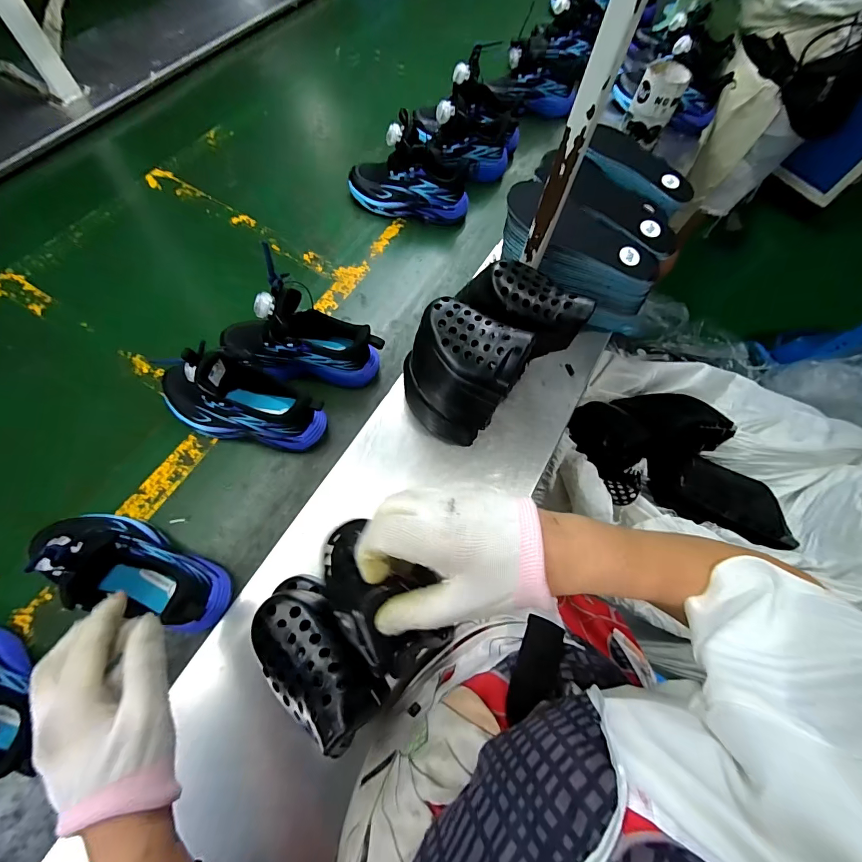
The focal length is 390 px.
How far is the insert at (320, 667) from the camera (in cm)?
32.8
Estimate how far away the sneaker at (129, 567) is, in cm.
38.7
